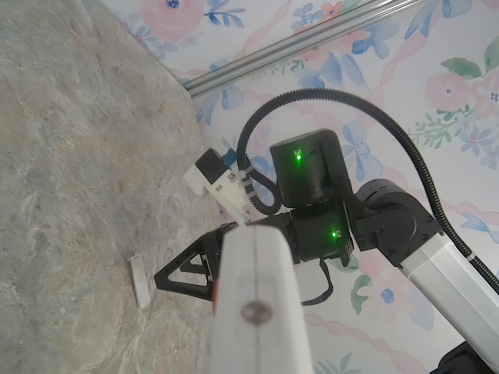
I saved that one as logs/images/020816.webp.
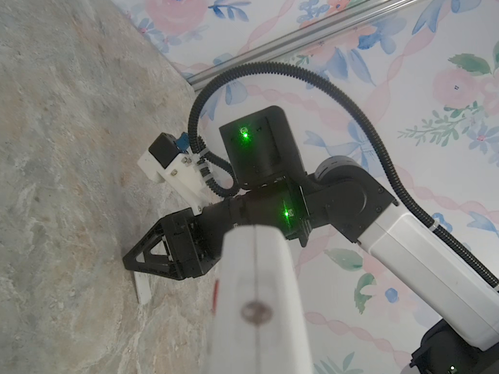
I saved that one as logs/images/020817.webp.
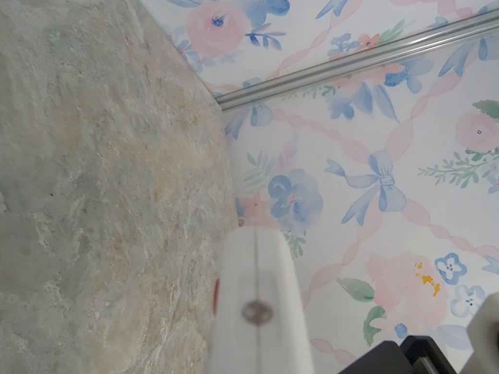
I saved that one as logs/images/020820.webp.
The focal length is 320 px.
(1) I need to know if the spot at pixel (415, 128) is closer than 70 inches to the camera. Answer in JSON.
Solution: {"estimate": true}
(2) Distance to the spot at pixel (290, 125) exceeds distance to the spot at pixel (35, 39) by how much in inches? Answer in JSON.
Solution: {"estimate_in": 22.4}
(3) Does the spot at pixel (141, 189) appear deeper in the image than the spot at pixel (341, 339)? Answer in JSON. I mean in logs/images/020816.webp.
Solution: {"estimate": false}
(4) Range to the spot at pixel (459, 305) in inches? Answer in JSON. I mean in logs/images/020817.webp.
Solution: {"estimate_in": 12.6}
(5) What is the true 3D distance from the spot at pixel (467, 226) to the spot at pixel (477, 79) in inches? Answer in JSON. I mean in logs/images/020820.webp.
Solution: {"estimate_in": 12.8}
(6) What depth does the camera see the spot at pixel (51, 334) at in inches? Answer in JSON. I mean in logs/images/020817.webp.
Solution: {"estimate_in": 10.2}
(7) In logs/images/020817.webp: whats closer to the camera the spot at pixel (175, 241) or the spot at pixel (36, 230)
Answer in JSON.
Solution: {"estimate": "spot at pixel (36, 230)"}
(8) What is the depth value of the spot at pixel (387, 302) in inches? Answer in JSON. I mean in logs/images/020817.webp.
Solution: {"estimate_in": 28.0}
